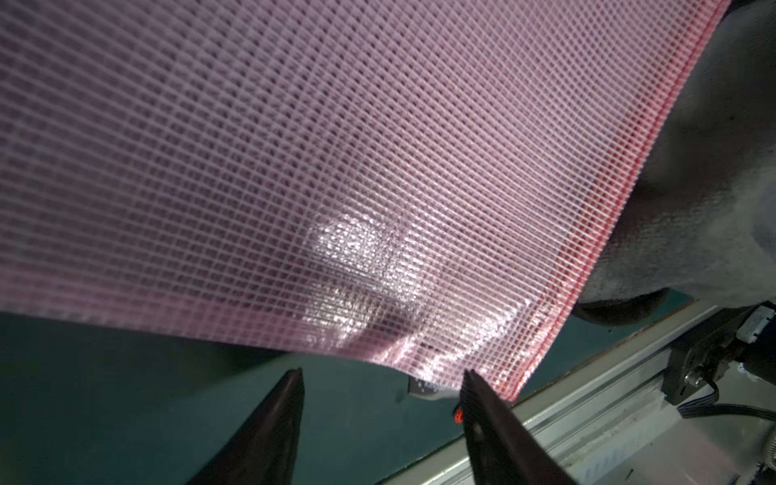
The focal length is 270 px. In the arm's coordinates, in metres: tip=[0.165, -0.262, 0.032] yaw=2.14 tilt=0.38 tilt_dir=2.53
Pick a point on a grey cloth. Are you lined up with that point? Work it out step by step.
Grey cloth: at (693, 238)
Where the gripper would land: (368, 351)
Offset right in the picture ≈ 0.129 m
Offset up in the picture ≈ 0.042 m
Picture right, in the arm's axes = (cos(yaw), sin(yaw)) = (cos(2.14), sin(2.14)) = (-0.539, 0.842)
Picture up, in the arm's axes = (-sin(yaw), cos(yaw)) = (-0.842, -0.539)
Move = offset right · picture right + offset up · picture up = 0.129 · (-0.539, 0.842) + 0.042 · (-0.842, -0.539) = (-0.105, 0.086) m
New position = tip + move = (0.165, -0.262) + (-0.105, 0.086) = (0.060, -0.176) m
Distance to move = √((-0.105)² + 0.086²) = 0.136 m
Lined up (within 0.02 m)? 0.136 ≥ 0.02, so no
